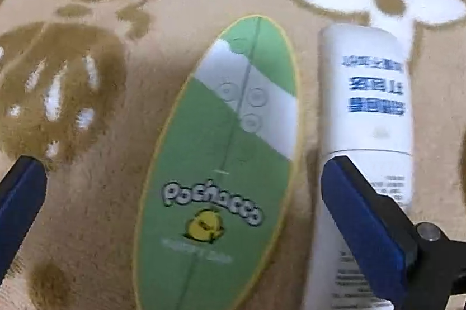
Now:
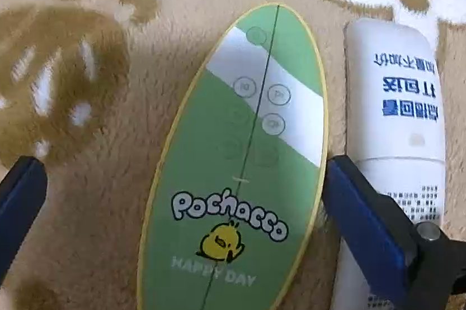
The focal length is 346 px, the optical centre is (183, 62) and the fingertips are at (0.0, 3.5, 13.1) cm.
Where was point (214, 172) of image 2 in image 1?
[198, 165]
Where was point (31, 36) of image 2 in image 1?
[41, 50]
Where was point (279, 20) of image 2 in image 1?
[260, 30]
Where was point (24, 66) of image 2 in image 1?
[36, 77]
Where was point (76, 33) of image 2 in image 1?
[80, 47]
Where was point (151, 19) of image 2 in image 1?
[145, 33]
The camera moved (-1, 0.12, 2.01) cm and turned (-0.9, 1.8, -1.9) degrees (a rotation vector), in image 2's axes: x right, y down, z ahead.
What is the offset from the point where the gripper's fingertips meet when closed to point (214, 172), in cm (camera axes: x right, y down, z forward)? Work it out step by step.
Match in image 1: (198, 165)
Lens distortion: small
Without the rotation = (198, 165) rotated by (0.9, -1.8, 1.9) degrees = (184, 159)
Parallax in x = 184 − 214 = -30 px
Pixels from centre = 184 − 183 = 1 px
Depth = (focal length × move right − pixels from centre × move ahead) / parallax = (346 × (-1) − 1 × 2.01) / (-30) = (-346 − 2.01) / (-30) = -348.01 / (-30) = 11.6 cm
Right of the camera = (x − centre x) × depth / focal length = (214 − 183) × 11.6 / 346 = 1.0 cm
Down from the camera = (y − centre y) × depth / focal length = (172 − 62) × 11.6 / 346 = 3.7 cm
Offset = (right, down, depth) − fingertips = (1.0, 3.7, 11.6) − (0.0, 3.5, 13.1) = (1.0, 0.2, -1.5) cm
Would closing now pinch that exact spot? yes
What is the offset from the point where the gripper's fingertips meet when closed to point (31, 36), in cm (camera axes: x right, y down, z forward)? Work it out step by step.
Match in image 1: (41, 50)
Lens distortion: too large to triangulate
Depth by eye ≈ 17.1 cm
Right of the camera ≈ -8.1 cm
Down from the camera ≈ -1.4 cm
Offset = (right, down, depth) − fingertips = (-8.1, -1.4, 17.1) − (0.0, 3.5, 13.1) = (-8.1, -4.9, 4.0) cm
Would closing now pinch that exact spot? no
